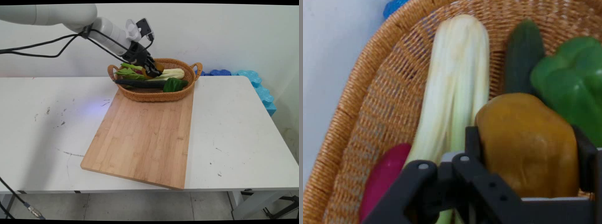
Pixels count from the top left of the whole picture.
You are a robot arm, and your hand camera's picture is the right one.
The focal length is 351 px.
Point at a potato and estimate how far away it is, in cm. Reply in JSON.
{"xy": [529, 144], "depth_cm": 16.6}
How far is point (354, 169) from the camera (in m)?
0.325
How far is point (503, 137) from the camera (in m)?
0.170
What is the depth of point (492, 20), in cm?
36.4
